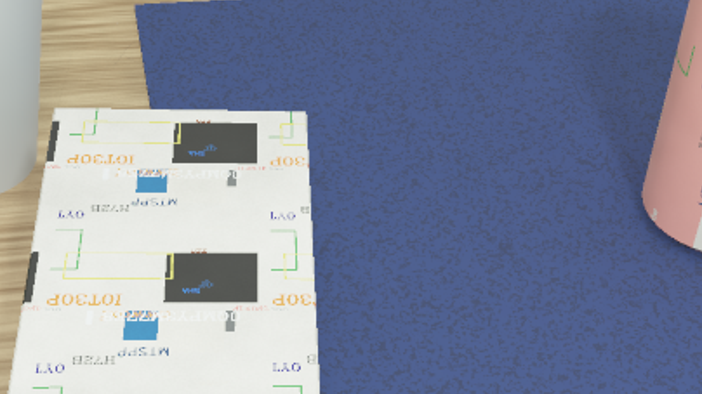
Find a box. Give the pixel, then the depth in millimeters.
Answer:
[167, 348], 438 millimeters

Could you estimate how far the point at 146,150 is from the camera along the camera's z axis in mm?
511

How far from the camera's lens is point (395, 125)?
0.627 m

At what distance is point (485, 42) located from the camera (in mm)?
681

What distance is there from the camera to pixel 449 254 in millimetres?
564

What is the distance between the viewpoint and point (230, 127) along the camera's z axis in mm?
524

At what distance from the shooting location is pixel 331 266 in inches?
21.86

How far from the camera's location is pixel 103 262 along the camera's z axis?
46.5 cm

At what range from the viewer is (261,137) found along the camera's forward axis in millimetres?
520
